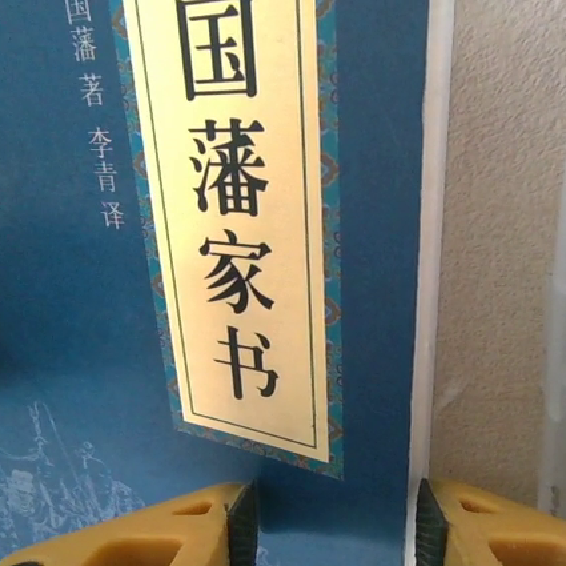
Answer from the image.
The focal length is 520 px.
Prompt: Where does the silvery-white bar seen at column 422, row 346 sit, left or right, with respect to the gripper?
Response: right

